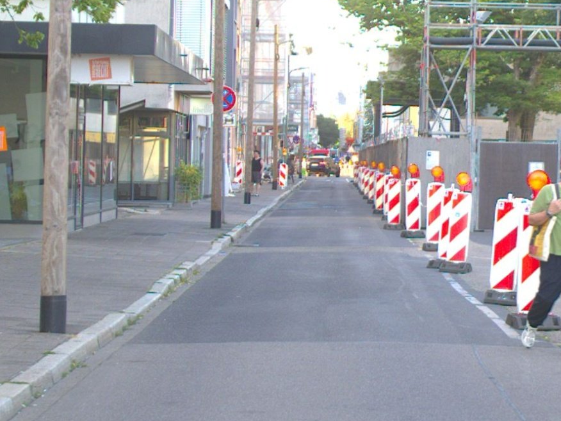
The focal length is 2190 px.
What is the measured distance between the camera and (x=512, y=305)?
24.6m

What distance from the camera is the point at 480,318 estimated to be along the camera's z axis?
21.7 metres

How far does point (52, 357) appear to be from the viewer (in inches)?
641

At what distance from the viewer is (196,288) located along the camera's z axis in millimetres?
26873

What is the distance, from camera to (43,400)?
45.6 ft

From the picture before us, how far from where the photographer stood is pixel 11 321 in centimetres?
1909
